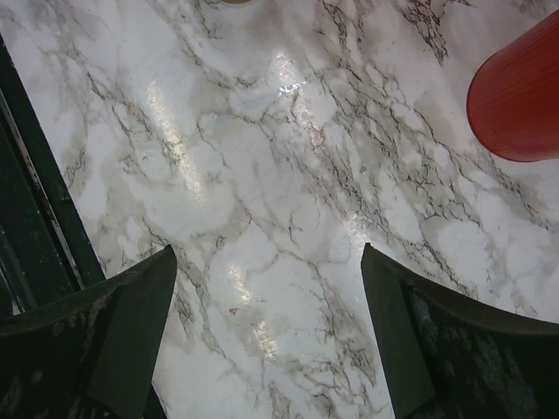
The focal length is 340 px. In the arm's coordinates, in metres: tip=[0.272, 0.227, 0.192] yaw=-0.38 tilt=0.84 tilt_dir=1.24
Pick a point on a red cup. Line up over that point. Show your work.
Red cup: at (513, 92)
Spot straight below the gripper: (286, 226)
Gap right in the picture ≈ 0.168 m
Gap up in the picture ≈ 0.102 m
Picture right, in the arm's axes = (cos(yaw), sin(yaw)) = (cos(-0.38), sin(-0.38)) = (0.929, -0.371)
Picture up, in the arm's axes = (-sin(yaw), cos(yaw)) = (0.371, 0.929)
Move = gap right · picture right + gap up · picture up = 0.168 · (0.929, -0.371) + 0.102 · (0.371, 0.929) = (0.194, 0.032) m
Goal = tip + move = (0.272, 0.227) + (0.194, 0.032) = (0.466, 0.259) m
Length of the move = √(0.194² + 0.032²) = 0.197 m
Lined up before moving (within 0.02 m)? 0.197 ≥ 0.02, so no
